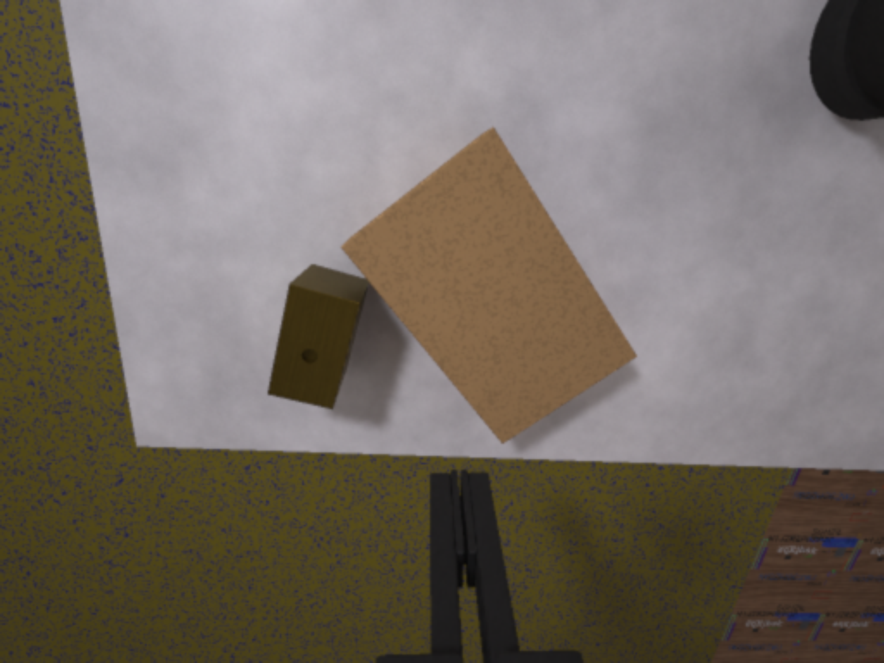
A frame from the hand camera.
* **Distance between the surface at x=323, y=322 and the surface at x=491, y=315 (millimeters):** 97 mm
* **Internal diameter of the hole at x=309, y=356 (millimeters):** 9 mm
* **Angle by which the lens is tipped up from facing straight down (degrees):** 20 degrees
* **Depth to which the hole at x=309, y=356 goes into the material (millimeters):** 5 mm
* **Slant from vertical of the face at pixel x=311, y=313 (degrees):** 90 degrees
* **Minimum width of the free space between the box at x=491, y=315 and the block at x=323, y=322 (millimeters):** 8 mm
